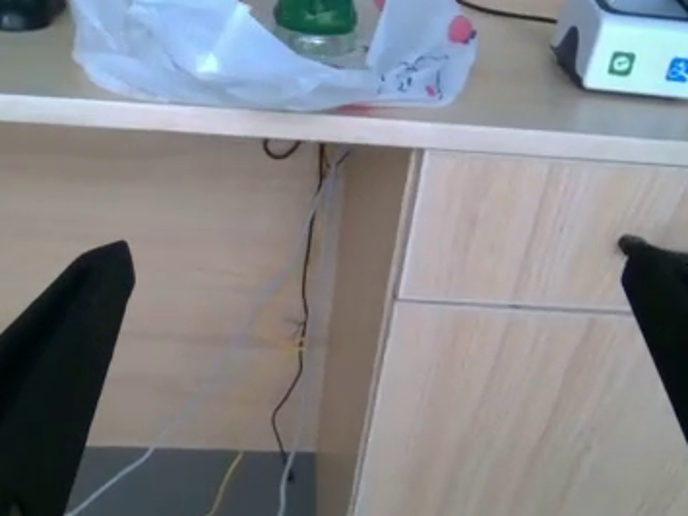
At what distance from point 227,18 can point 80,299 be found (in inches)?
9.80

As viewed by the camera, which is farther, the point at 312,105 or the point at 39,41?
the point at 39,41

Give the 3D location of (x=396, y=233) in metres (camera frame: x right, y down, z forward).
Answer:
(0.040, -0.017, 0.478)

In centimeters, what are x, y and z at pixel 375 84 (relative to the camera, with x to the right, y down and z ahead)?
(1.8, -10.0, 37.2)

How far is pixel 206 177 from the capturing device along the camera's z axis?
95.1 centimetres

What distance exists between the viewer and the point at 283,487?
1.21 metres

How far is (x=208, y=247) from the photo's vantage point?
3.349ft

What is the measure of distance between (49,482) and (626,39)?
0.51m

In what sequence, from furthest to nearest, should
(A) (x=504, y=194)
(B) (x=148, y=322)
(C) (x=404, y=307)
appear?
(B) (x=148, y=322) → (C) (x=404, y=307) → (A) (x=504, y=194)

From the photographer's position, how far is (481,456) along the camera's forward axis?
0.62 meters

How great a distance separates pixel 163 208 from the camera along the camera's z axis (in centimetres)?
98.0

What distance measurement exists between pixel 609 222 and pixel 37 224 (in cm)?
85.6

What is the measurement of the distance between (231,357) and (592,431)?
27.77 inches

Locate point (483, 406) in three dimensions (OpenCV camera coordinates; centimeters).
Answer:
(13.0, 13.9, 58.3)

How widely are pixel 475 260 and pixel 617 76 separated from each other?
0.595 feet

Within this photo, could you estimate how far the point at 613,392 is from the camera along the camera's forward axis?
58.4 centimetres

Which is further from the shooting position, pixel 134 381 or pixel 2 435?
pixel 134 381

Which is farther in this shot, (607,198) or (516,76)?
(516,76)

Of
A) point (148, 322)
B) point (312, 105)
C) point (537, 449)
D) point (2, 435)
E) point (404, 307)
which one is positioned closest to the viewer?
point (2, 435)

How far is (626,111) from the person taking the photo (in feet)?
1.58

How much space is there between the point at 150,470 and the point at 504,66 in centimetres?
104.1

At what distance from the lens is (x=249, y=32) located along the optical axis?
32.2cm

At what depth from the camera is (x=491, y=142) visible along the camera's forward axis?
42.9 centimetres
